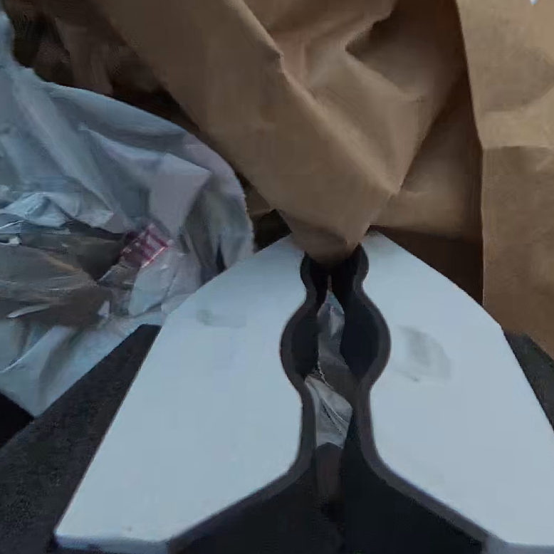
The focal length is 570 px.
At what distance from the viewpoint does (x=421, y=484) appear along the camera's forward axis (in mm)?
68

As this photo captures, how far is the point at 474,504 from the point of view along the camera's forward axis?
0.216ft

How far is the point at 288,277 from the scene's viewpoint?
108mm

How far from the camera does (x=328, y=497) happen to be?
35.8cm

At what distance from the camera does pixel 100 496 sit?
71 millimetres

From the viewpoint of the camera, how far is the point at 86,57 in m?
0.265

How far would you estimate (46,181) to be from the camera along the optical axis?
0.239 metres

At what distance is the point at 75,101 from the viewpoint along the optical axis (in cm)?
23.3

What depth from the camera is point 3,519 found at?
0.069m
